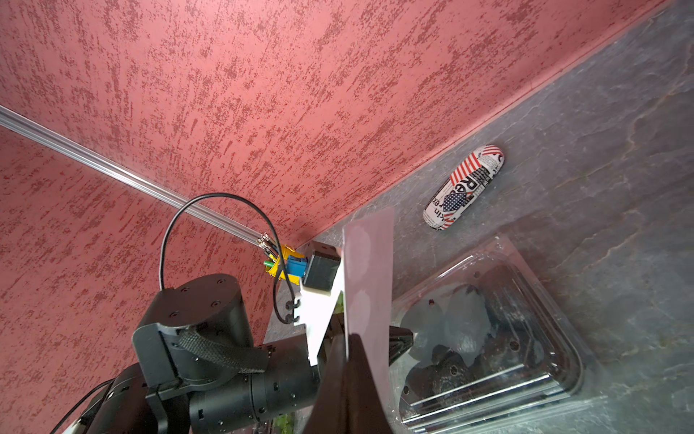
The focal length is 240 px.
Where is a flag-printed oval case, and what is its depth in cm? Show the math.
Position in the image: (471, 177)
Edge pixels: (450, 174), (476, 198)
Apparent span = √((476 - 450)² + (198 - 174)²) = 35 px
Actual span ≈ 5.8 cm
Distance = focal length · actual span / apparent span = 240 · 5.8 / 35 = 39.8 cm
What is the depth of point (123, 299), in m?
0.691
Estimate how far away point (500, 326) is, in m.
0.260
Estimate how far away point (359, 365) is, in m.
0.078
